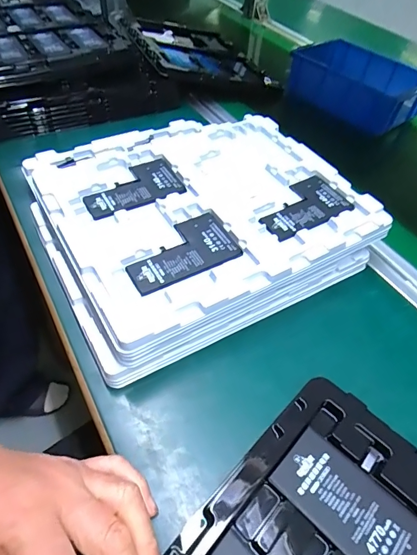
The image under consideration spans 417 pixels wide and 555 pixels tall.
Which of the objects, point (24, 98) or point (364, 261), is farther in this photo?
point (24, 98)

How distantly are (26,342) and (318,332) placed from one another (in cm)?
69.5

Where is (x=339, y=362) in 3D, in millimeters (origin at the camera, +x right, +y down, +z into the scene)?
(111, 72, 323)

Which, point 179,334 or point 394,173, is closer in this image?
point 179,334

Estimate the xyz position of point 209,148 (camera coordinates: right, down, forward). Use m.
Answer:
(0.001, -0.143, 0.421)

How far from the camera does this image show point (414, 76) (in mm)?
611

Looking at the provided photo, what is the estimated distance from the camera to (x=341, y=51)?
2.181 feet

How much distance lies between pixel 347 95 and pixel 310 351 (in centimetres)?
44.3

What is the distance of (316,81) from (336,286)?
39.8 cm

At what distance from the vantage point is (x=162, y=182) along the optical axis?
0.379 m

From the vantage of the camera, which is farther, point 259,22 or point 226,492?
point 259,22

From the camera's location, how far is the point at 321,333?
0.340 meters

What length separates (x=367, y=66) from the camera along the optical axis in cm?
64.7

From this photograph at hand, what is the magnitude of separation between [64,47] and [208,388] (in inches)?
22.29

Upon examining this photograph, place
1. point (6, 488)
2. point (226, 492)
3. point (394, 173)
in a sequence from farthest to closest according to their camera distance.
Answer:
point (394, 173) > point (226, 492) > point (6, 488)

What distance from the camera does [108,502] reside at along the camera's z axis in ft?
0.712

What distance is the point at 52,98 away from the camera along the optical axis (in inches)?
19.62

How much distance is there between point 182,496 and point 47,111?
1.590ft

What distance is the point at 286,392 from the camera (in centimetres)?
30.1

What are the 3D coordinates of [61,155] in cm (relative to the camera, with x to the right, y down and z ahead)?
(-16.5, -13.7, 42.6)

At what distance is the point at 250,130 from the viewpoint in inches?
17.90

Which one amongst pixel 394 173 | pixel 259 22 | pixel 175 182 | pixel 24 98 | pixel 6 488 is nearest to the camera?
pixel 6 488

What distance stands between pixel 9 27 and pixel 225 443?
692 mm
